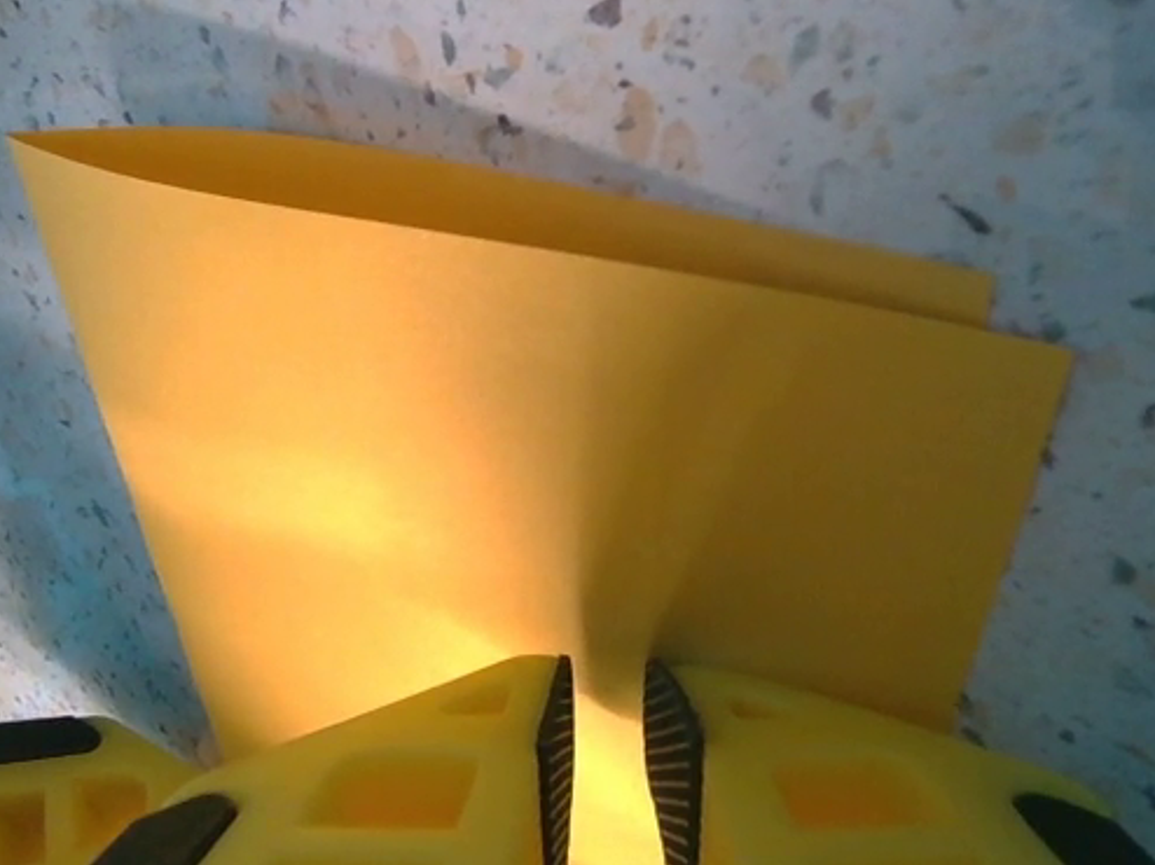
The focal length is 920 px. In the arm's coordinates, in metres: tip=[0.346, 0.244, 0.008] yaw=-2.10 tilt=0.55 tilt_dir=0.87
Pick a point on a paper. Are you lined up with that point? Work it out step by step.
Paper: pixel (557, 421)
Spot straight below the gripper: (621, 698)
Error right in the picture ≈ -0.006 m
Error up in the picture ≈ 0.031 m
Picture right, in the arm's axes = (cos(yaw), sin(yaw)) = (cos(-2.10), sin(-2.10)) = (-0.505, -0.863)
Picture up, in the arm's axes = (-sin(yaw), cos(yaw)) = (0.863, -0.505)
Move = error right * picture right + error up * picture up = -0.006 * (-0.505, -0.863) + 0.031 * (0.863, -0.505) = (0.030, -0.010) m
Target = tip + move = (0.346, 0.244) + (0.030, -0.010) = (0.376, 0.234) m
Length of the move = sqrt(0.030^2 + (-0.010)^2) = 0.032 m
Lined up (within 0.02 m)? 0.032 >= 0.02, so no
